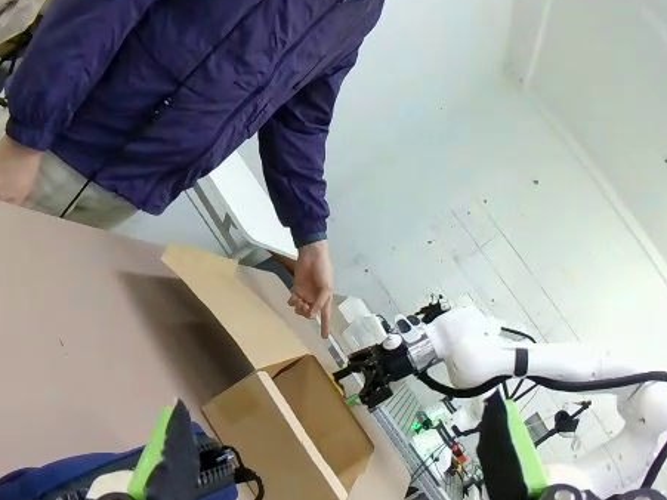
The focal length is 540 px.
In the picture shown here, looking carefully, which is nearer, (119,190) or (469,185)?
(119,190)

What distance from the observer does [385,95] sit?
3.04 metres

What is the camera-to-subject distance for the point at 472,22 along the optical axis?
283.5 centimetres

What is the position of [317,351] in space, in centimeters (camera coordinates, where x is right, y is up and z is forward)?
(-3.5, -22.7, 118.9)

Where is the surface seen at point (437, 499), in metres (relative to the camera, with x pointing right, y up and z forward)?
(0.419, -0.984, 1.948)

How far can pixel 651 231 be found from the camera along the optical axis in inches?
125.06

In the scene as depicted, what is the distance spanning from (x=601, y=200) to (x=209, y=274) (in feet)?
10.92

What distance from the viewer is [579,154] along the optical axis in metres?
3.40

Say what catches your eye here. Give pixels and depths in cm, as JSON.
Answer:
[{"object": "box", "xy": [253, 441], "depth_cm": 57.6}]

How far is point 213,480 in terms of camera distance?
0.36 metres

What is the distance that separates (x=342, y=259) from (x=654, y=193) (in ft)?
6.91

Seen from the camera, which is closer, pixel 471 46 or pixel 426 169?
pixel 471 46

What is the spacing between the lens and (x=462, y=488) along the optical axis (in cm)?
230.7

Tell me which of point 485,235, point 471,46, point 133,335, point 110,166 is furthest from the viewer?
point 485,235

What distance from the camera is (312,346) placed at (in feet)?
3.86

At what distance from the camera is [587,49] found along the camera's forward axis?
2.53 metres

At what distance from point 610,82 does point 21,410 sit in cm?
299.0

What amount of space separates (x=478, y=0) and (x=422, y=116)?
999 mm
